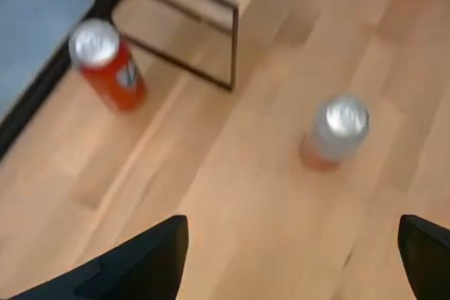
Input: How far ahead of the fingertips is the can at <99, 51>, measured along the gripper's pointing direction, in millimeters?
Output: 304
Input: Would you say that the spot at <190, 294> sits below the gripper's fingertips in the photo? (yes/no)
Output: yes
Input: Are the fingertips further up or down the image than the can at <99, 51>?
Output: down
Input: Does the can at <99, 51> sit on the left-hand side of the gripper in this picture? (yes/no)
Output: yes
